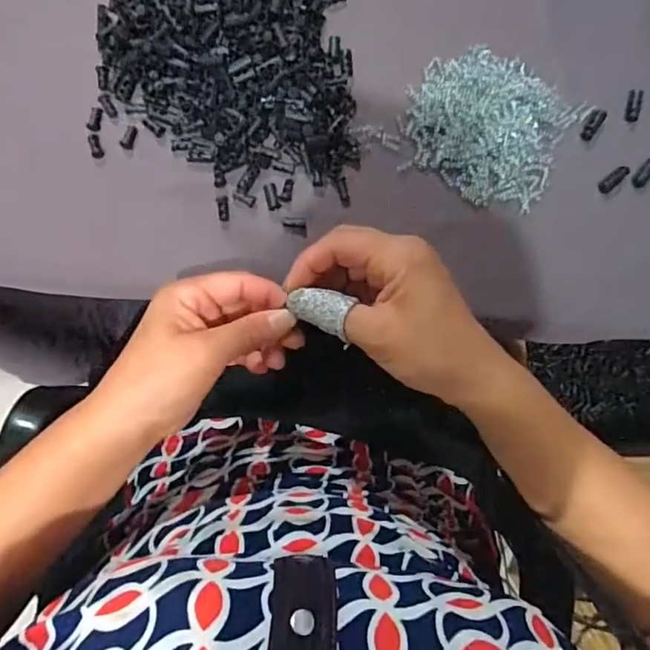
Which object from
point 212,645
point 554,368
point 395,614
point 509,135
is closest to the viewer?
point 212,645

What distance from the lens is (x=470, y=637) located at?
228mm

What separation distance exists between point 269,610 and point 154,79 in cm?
34.7

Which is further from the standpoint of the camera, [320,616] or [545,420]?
[545,420]

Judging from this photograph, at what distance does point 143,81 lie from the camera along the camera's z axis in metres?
0.377

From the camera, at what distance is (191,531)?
312mm

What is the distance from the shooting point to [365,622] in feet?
0.768

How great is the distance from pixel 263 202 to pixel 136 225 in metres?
0.092

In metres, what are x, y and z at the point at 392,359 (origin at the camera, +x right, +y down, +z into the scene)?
(0.037, 0.019, 0.291)

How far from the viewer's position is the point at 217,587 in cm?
23.3

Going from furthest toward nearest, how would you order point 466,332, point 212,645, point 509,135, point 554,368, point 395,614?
point 554,368, point 509,135, point 466,332, point 395,614, point 212,645

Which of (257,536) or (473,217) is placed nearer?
(257,536)

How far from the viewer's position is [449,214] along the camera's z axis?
1.263 ft

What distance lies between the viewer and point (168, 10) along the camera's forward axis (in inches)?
14.36

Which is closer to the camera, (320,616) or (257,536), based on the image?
(320,616)

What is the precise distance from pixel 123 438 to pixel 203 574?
3.54 inches

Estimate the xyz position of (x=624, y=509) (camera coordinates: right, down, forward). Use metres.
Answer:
(0.175, 0.108, 0.308)

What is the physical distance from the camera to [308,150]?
0.382 metres

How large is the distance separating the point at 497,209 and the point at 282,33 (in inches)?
7.95

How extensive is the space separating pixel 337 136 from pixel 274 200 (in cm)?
6.7

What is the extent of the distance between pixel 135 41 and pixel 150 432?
274 mm

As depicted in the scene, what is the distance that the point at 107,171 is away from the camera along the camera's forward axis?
14.76 inches

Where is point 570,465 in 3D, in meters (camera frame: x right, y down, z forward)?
(0.135, 0.077, 0.290)
